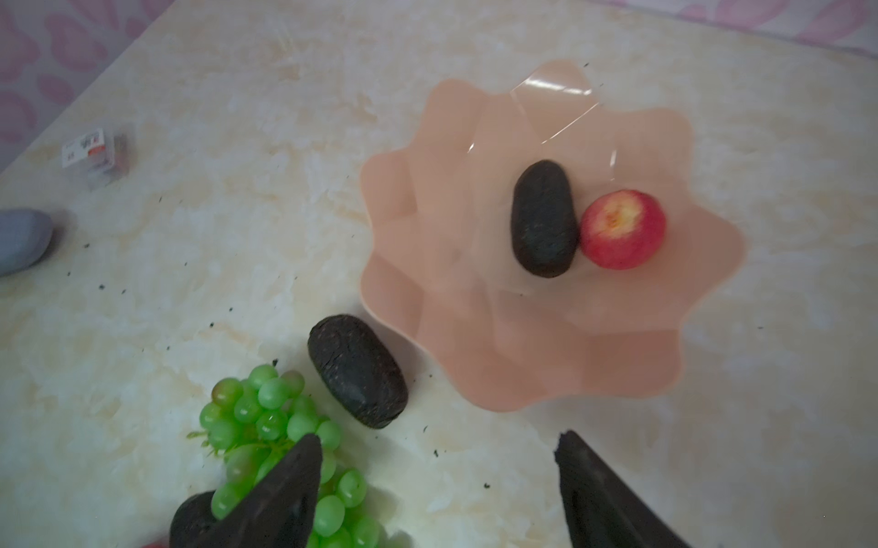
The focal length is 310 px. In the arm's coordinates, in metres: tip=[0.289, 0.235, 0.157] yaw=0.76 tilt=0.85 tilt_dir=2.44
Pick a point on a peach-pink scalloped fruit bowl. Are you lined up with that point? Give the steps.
Peach-pink scalloped fruit bowl: at (528, 339)
Going straight down, the gripper lands at: (456, 422)
Error right in the picture: about 0.055 m
Error up in the picture: about 0.052 m
Picture right, in the arm's axes = (cos(yaw), sin(yaw)) = (cos(0.76), sin(0.76)) = (0.725, 0.689)
Picture up, in the arm's axes = (-sin(yaw), cos(yaw)) = (-0.689, 0.725)
Move = error right * picture right + error up * picture up = 0.055 * (0.725, 0.689) + 0.052 * (-0.689, 0.725) = (0.004, 0.076) m
Target = tip + move = (0.289, 0.235) + (0.004, 0.076) = (0.293, 0.311) m
Length of the move = sqrt(0.004^2 + 0.076^2) = 0.076 m
Lined up (within 0.02 m)? 0.076 >= 0.02, so no
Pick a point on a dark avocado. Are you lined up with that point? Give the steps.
Dark avocado: at (544, 223)
Going straight down, the gripper lands at: (456, 422)
Error right in the picture: about 0.070 m
Error up in the picture: about 0.124 m
Picture right, in the arm's axes = (cos(yaw), sin(yaw)) = (cos(0.76), sin(0.76)) = (0.725, 0.689)
Picture up, in the arm's axes = (-sin(yaw), cos(yaw)) = (-0.689, 0.725)
Move = error right * picture right + error up * picture up = 0.070 * (0.725, 0.689) + 0.124 * (-0.689, 0.725) = (-0.035, 0.138) m
Target = tip + move = (0.289, 0.235) + (-0.035, 0.138) = (0.254, 0.373) m
Length of the move = sqrt((-0.035)^2 + 0.138^2) = 0.142 m
Lined up (within 0.02 m)? 0.142 >= 0.02, so no
